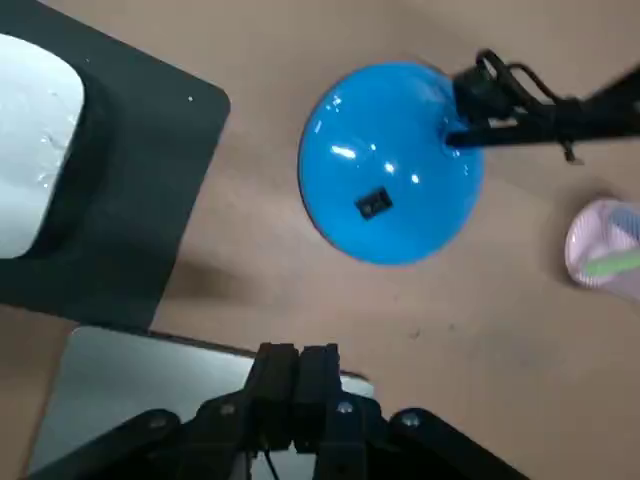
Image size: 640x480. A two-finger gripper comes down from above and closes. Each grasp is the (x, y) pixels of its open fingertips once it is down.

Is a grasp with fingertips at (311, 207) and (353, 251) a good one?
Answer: No

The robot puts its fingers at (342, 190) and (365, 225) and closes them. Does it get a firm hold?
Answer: Yes

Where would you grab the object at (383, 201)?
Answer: [[349, 177], [376, 224]]

